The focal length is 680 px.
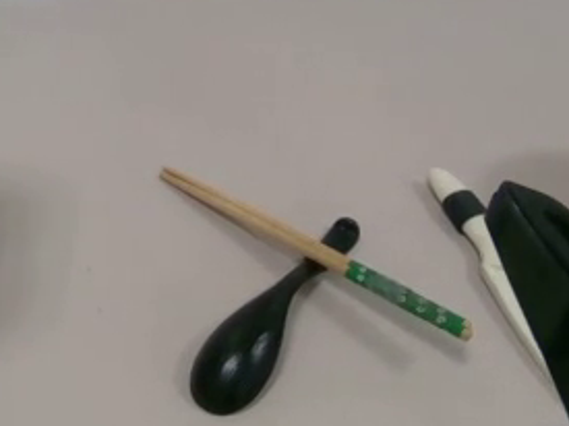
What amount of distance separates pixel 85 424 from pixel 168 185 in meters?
0.204

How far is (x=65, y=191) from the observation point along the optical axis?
1.543 ft

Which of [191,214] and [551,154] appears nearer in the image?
[191,214]

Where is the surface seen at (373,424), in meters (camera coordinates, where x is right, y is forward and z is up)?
(0.043, 0.344, -0.106)

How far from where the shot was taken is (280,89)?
60.4 cm

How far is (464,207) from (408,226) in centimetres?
3.7

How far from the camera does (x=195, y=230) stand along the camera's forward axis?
0.449 metres

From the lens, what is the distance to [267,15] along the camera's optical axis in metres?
0.726

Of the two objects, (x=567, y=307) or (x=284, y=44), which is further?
(x=284, y=44)

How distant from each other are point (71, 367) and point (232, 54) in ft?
1.263

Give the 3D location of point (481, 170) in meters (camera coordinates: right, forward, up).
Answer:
(0.140, 0.528, 0.030)

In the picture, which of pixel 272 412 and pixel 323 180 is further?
pixel 323 180

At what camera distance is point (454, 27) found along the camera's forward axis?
0.728 metres

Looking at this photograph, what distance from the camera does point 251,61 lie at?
0.644m

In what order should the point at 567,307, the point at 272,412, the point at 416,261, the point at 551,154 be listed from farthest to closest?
the point at 551,154
the point at 416,261
the point at 272,412
the point at 567,307

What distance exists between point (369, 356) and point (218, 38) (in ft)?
1.335

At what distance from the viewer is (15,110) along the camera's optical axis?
1.810 feet

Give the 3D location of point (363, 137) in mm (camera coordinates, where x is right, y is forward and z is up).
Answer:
(58, 551, 58)

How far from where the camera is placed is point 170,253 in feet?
1.405

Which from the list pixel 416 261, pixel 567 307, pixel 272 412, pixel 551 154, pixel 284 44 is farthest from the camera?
pixel 284 44

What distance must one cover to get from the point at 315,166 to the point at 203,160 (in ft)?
0.272

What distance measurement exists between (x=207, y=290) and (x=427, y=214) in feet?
0.546

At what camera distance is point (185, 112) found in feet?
1.855
